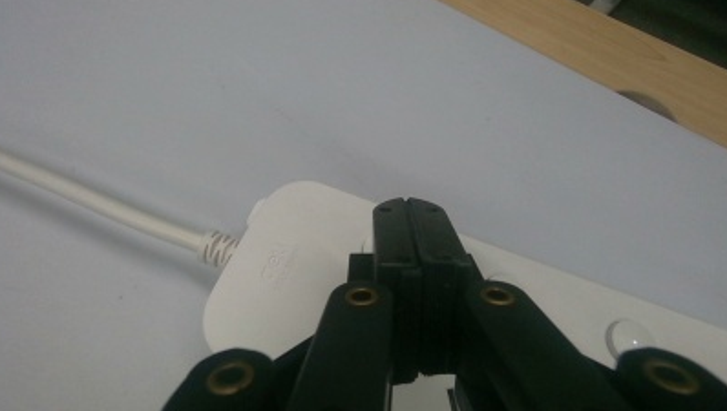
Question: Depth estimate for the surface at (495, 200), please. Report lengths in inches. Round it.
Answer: The camera is 7 in from the surface at (495, 200).

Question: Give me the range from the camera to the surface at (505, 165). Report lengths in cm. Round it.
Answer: The depth is 19 cm.

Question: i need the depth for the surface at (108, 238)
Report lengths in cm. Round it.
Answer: It's about 16 cm away.

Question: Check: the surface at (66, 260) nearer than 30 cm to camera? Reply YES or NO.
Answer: YES.

